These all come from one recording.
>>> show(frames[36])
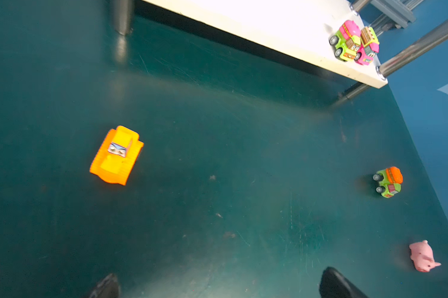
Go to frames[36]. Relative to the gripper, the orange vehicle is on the left.
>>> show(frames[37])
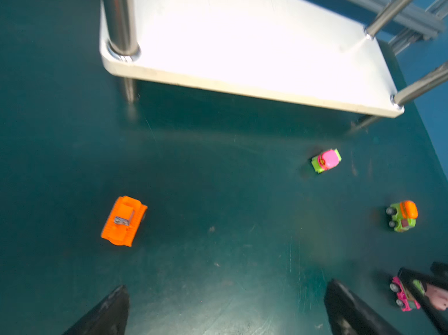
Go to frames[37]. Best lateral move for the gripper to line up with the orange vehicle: left.
